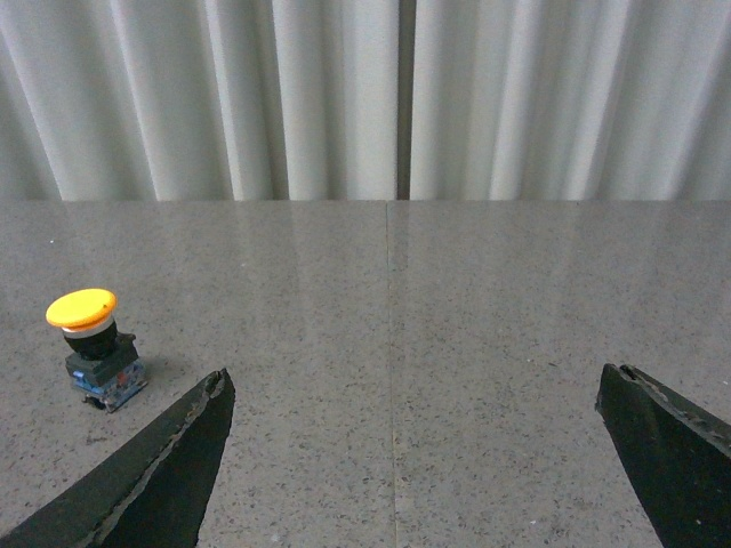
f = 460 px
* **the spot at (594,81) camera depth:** 60.3cm
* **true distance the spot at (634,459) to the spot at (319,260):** 42.0cm
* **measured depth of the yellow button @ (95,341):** 27.8cm
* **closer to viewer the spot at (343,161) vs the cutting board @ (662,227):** can't see any cutting board
